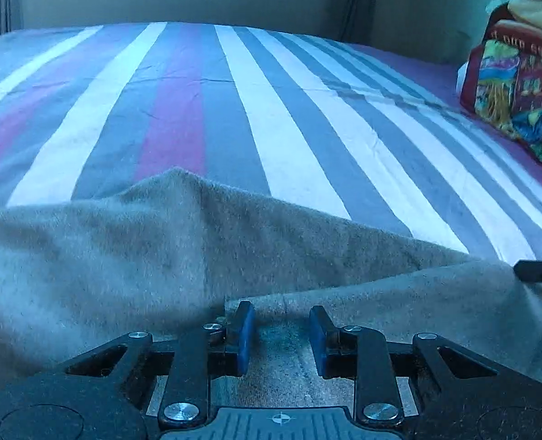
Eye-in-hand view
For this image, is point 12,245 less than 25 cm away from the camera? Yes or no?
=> yes
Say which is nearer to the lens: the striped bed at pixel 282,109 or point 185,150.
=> point 185,150
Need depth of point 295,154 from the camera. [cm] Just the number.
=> 32.2
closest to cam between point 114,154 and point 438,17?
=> point 114,154
